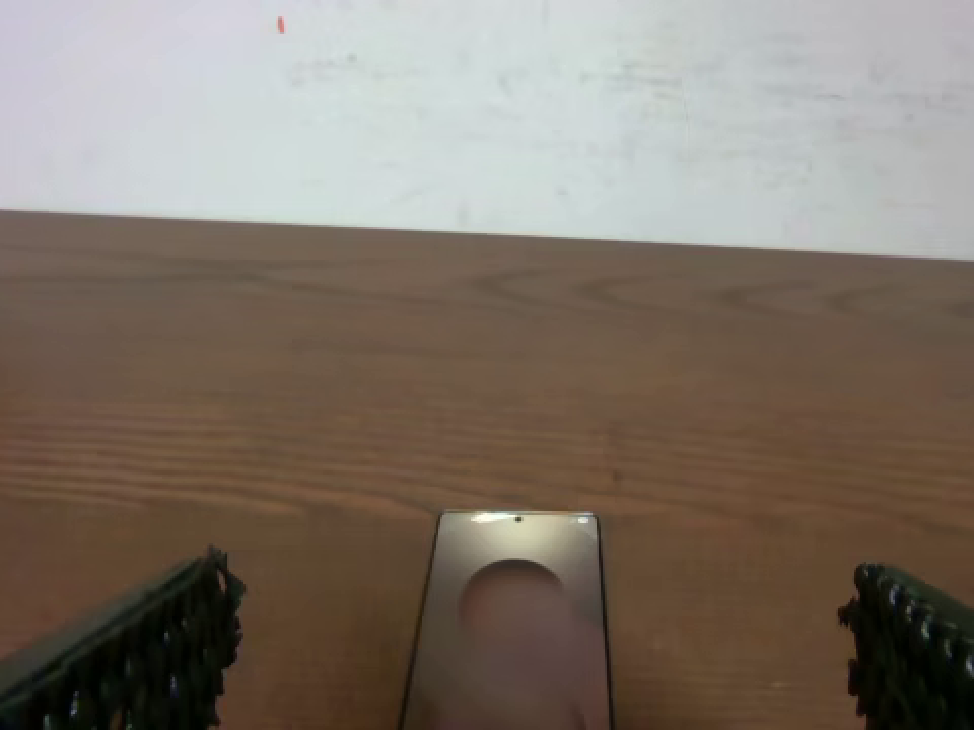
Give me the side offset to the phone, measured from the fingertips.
Left 1.8 centimeters.

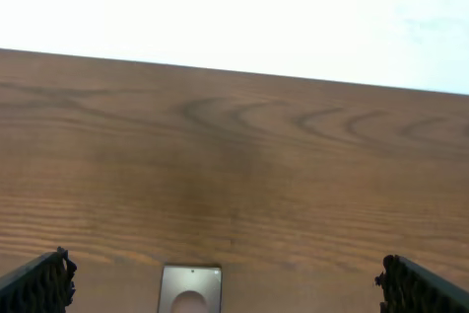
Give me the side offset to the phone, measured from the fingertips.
Left 5.3 centimeters.

